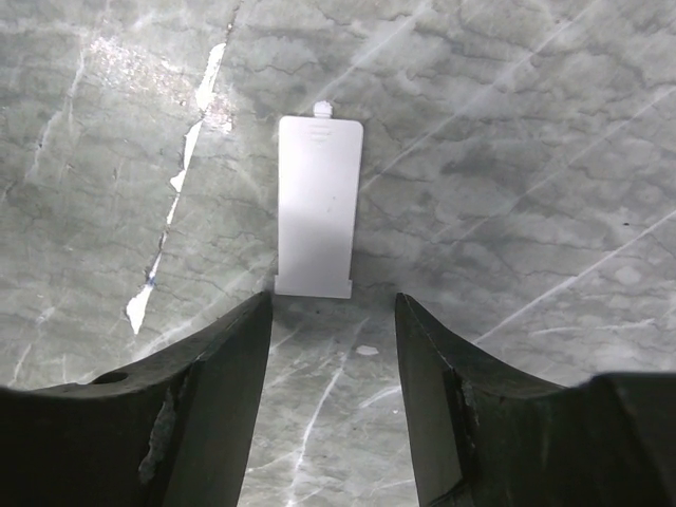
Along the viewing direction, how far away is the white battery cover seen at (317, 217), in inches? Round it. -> 5 in from the camera.
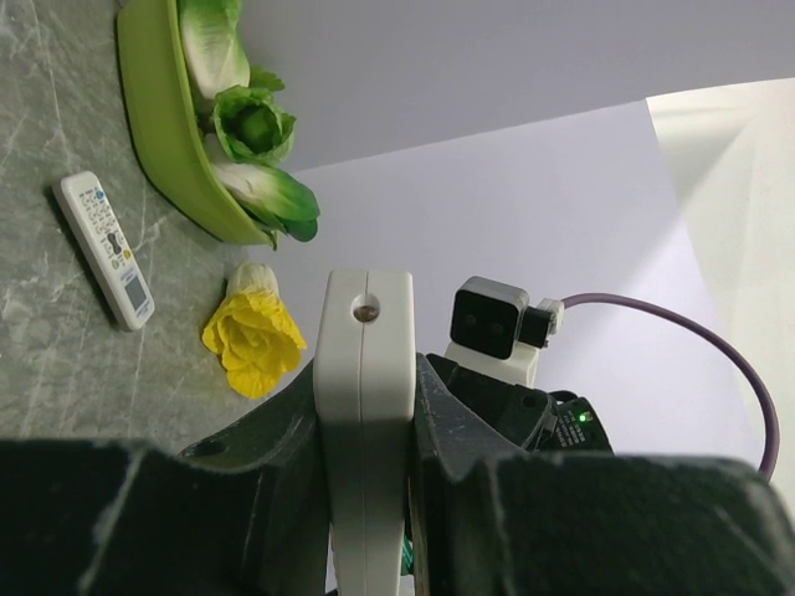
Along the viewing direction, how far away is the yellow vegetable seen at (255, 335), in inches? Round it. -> 26 in from the camera.
